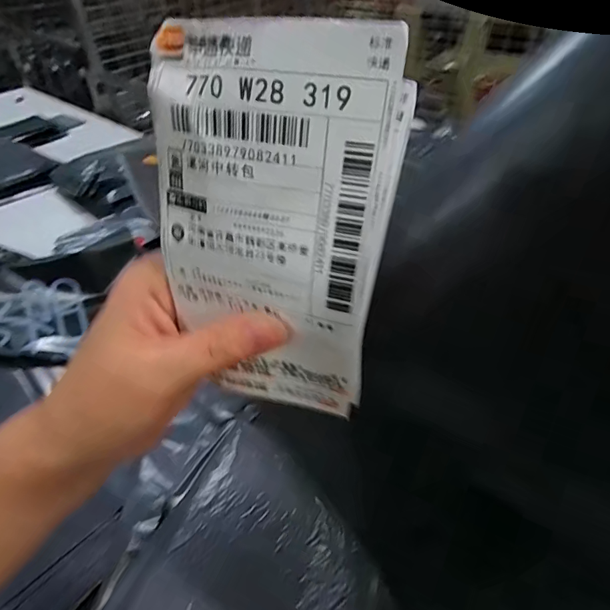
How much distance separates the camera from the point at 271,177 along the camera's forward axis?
0.13 meters

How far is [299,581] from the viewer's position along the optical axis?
470mm

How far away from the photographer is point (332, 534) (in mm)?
496

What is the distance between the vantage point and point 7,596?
58.0 centimetres

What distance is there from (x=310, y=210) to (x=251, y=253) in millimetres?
25

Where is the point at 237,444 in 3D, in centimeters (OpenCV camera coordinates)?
(-9.5, 19.6, 60.4)

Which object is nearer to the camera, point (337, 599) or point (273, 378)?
point (273, 378)

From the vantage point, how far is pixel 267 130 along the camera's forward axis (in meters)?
0.12

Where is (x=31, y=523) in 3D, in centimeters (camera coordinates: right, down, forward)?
(-12.7, 10.1, 20.0)

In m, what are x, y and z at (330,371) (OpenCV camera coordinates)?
(0.010, 0.026, 0.167)

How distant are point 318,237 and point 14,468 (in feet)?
0.53

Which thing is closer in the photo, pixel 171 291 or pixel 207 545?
pixel 171 291

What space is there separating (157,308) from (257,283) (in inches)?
1.77

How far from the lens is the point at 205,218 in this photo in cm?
14.2

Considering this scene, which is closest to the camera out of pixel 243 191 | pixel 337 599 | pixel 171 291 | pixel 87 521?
pixel 243 191

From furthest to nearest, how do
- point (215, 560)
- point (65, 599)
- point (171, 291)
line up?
point (65, 599) → point (215, 560) → point (171, 291)

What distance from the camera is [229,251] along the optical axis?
14.3cm

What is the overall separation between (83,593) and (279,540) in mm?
299

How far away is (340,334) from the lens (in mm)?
147

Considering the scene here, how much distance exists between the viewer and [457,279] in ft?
0.64

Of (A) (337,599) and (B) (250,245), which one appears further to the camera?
(A) (337,599)

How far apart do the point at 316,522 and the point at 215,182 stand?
48.0cm

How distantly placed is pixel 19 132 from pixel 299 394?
6.616ft
